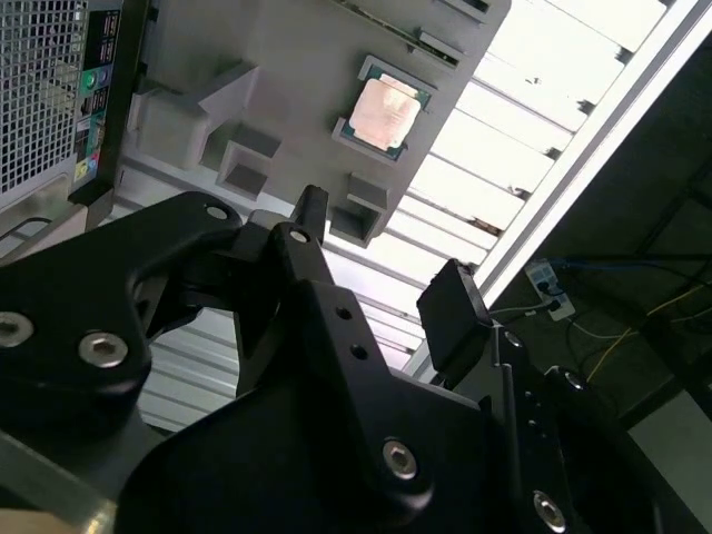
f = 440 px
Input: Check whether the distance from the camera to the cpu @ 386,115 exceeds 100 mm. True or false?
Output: True.
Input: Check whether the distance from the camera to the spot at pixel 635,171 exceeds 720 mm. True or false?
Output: True.
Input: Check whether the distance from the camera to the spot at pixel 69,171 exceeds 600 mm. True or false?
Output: False.
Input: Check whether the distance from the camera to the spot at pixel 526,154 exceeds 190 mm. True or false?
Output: True.
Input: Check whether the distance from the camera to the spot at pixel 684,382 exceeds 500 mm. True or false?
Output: True.
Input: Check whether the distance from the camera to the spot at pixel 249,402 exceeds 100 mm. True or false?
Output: False.
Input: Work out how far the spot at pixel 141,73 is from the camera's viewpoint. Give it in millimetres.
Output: 326 mm.
